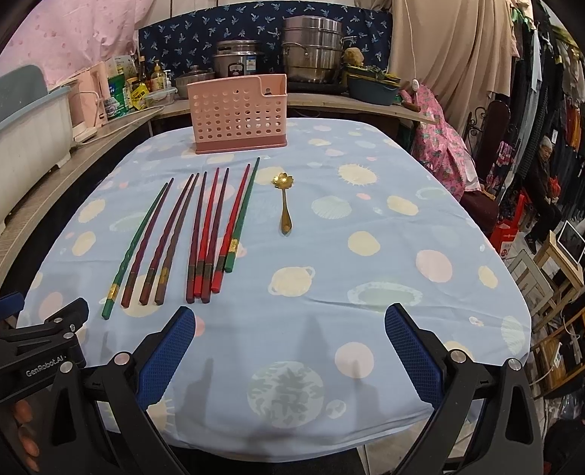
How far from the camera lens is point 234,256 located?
227mm

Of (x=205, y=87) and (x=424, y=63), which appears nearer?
(x=205, y=87)

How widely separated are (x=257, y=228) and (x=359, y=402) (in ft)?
0.66

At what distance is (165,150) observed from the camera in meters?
0.45

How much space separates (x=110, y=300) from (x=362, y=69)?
1.01 m

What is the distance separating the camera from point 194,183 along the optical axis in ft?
1.09

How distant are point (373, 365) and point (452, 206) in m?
0.29

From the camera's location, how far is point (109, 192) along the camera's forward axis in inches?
12.91

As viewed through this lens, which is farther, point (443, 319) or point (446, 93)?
point (446, 93)

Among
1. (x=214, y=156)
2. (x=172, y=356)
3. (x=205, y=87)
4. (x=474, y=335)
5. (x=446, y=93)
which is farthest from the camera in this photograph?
(x=446, y=93)

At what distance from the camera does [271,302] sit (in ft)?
0.63

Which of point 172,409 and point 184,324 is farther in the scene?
point 172,409

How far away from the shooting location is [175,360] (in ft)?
0.27

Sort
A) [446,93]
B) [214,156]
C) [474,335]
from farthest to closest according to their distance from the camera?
[446,93]
[214,156]
[474,335]

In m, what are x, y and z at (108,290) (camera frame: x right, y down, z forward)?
(-0.196, 0.055, 0.187)

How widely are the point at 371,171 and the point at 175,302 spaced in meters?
0.35

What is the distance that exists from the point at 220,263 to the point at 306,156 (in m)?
0.27

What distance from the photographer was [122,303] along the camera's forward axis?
176 mm

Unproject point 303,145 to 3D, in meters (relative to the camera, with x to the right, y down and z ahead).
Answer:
(0.022, -0.185, 0.444)

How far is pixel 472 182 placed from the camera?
0.88 meters

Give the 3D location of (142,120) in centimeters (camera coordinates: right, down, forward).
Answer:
(-43.5, -34.6, 51.7)

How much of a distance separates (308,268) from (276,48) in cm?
132.6

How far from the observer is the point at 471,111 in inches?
37.80
